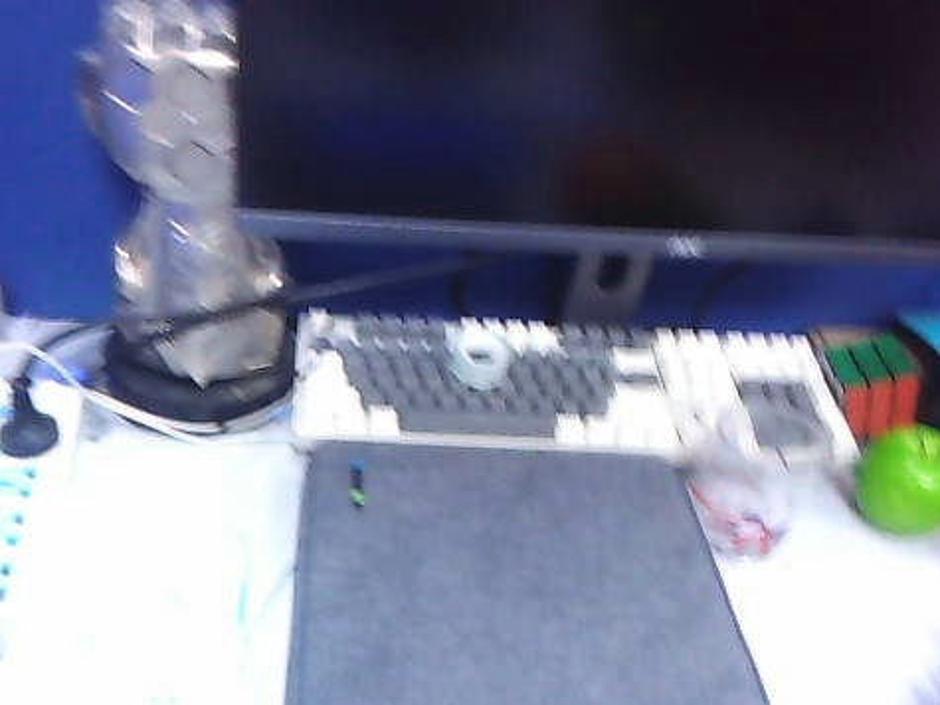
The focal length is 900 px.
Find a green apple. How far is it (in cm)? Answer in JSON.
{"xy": [915, 476], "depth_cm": 65.6}
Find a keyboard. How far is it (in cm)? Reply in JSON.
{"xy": [378, 375], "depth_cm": 69.5}
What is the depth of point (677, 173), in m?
0.588
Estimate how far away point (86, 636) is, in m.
0.466
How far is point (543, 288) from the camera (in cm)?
79.3
